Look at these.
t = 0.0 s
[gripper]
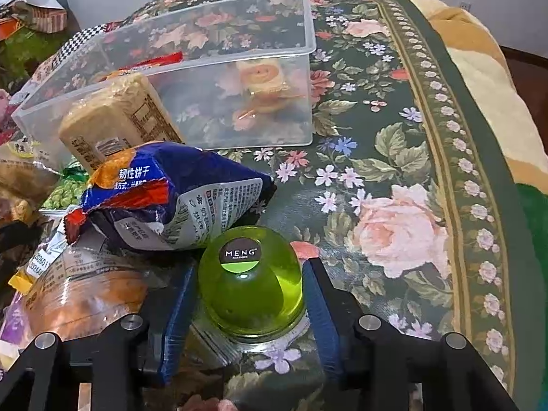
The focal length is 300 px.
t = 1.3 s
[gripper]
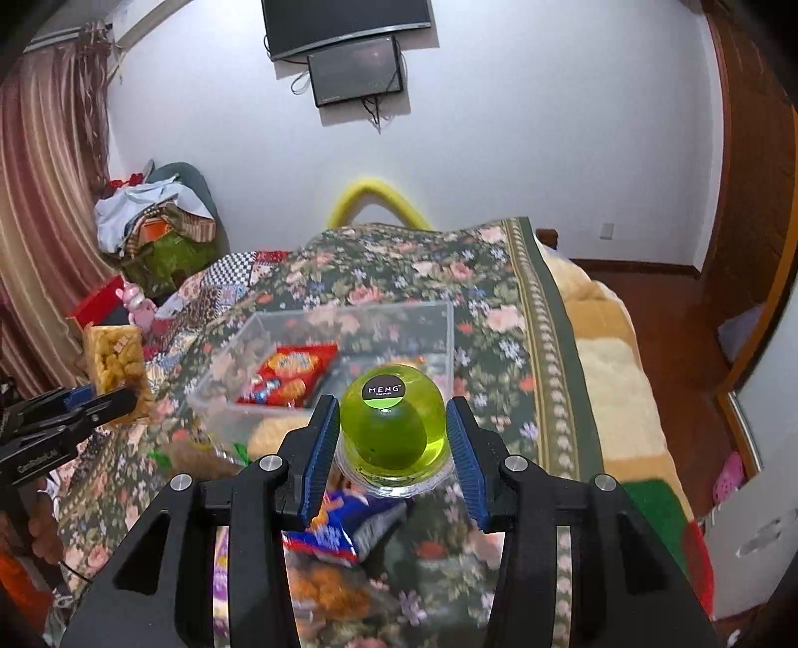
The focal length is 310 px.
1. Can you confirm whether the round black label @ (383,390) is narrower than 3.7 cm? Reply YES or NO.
YES.
